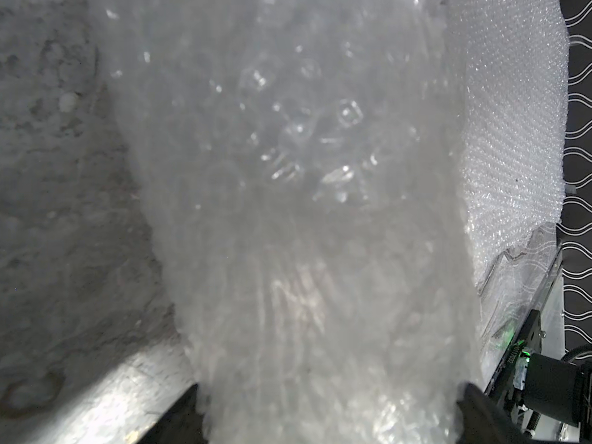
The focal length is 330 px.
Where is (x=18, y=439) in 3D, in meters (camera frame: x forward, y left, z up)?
(0.099, 0.074, -0.056)

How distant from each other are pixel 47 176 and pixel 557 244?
66.5 centimetres

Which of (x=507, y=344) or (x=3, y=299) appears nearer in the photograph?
(x=3, y=299)

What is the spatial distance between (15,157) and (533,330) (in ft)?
1.712

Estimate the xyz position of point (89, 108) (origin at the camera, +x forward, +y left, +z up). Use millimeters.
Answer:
(103, 59, 31)

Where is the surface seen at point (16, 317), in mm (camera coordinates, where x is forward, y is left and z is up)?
(97, 73, -24)

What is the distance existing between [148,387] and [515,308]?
403mm

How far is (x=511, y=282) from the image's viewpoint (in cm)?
34.9

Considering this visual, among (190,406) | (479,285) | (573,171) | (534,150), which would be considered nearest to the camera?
(190,406)

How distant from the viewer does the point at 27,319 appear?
0.323 ft

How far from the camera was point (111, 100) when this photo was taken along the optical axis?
10.6cm

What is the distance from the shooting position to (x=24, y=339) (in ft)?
0.323

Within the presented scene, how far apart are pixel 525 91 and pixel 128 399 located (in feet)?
1.345

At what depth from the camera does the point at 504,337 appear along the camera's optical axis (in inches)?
13.66

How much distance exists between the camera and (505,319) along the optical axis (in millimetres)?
345

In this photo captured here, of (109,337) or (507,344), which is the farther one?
(507,344)

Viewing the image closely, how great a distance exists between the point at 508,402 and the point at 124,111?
17.42 inches

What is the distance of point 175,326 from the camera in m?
0.122

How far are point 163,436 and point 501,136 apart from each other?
1.075 feet

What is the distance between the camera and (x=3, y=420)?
0.318 ft

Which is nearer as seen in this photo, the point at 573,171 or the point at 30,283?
the point at 30,283

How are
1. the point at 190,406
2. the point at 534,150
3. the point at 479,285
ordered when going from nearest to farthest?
the point at 190,406, the point at 479,285, the point at 534,150

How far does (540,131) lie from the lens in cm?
37.0
